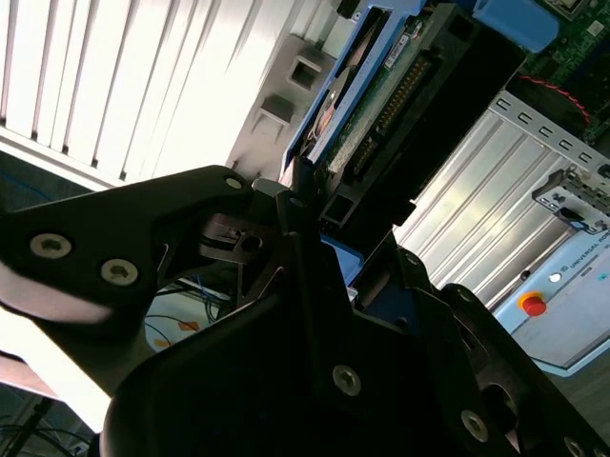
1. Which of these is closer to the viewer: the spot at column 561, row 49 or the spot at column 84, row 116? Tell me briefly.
Looks like the spot at column 561, row 49.
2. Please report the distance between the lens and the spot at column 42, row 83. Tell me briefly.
Roughly 45.9 cm from the viewpoint.
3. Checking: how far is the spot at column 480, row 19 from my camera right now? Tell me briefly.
About 9.5 cm from the camera.
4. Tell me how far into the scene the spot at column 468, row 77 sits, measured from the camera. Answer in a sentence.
The camera is 10.3 cm from the spot at column 468, row 77.
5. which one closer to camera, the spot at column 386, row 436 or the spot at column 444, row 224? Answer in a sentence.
The spot at column 386, row 436 sits closer.
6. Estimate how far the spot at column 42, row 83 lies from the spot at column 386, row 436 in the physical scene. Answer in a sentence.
It's about 55.9 cm.
